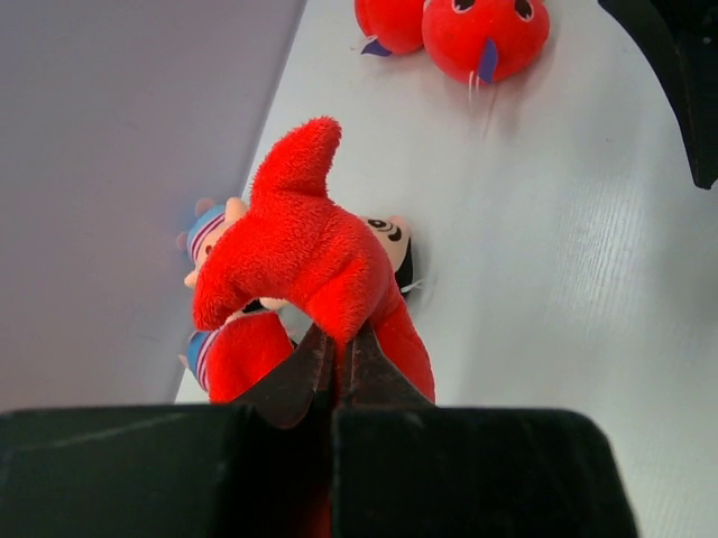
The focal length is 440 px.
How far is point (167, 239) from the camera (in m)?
0.568
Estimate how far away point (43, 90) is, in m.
0.424
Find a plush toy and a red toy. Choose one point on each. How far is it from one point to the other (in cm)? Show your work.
Plush toy: pixel (297, 249), depth ~ 12.1 cm
Red toy: pixel (477, 39), depth ~ 39.8 cm
Difference across the image ~ 24.2 cm
Depth difference = 39.8 - 12.1 = 27.7 cm
Straight-line distance = sqrt(difference across the image**2 + depth difference**2) = sqrt(24.2**2 + 27.7**2) = 36.8 cm
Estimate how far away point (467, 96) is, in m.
0.488
